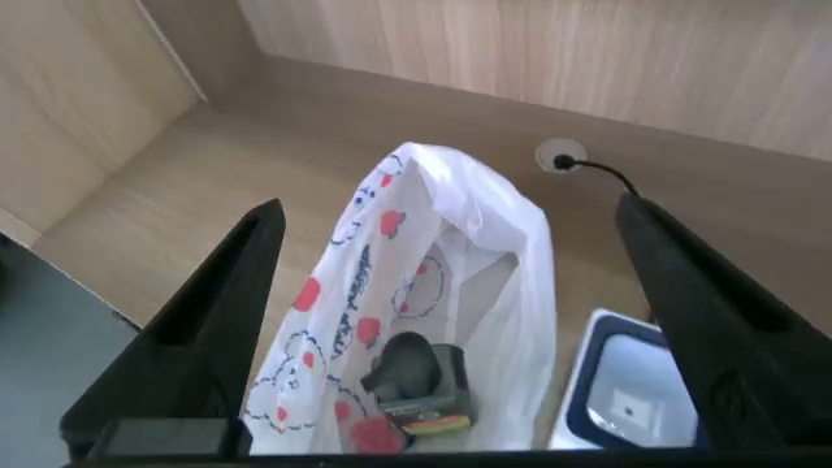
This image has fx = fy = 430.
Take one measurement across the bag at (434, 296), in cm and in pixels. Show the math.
Actual size ≈ 20.0 cm
Endpoints: (296, 299), (552, 295)
Size in pixels = √((552 − 296)² + (299 − 295)²) = 256 px
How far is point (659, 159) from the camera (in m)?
0.47
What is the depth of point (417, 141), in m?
0.56
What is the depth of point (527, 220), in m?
0.37
